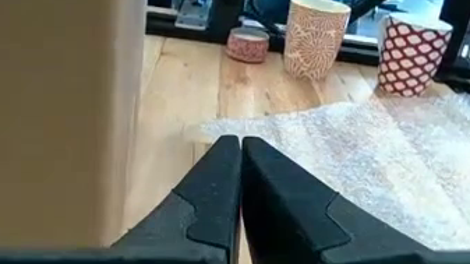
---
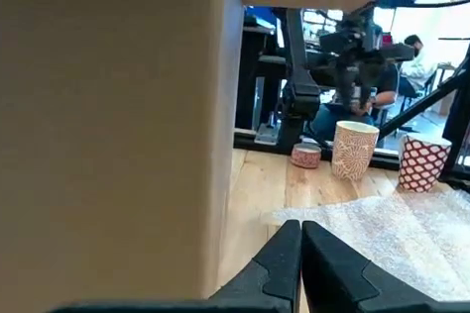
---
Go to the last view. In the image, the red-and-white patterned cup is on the right.
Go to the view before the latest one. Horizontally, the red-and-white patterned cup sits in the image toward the right.
